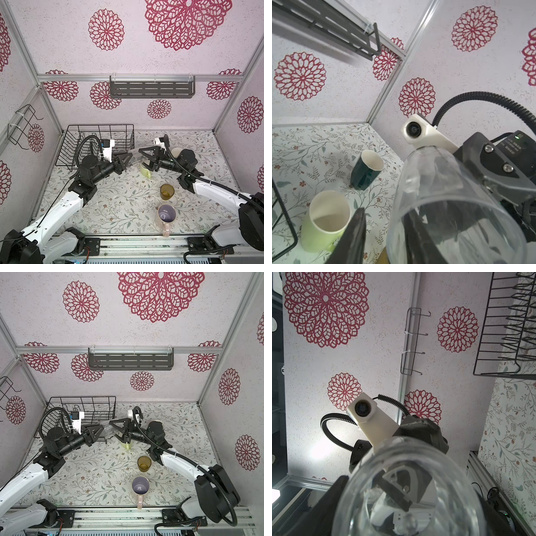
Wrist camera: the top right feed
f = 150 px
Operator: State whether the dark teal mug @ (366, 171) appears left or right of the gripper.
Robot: left
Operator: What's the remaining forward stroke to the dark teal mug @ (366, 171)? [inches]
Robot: 11.0 inches
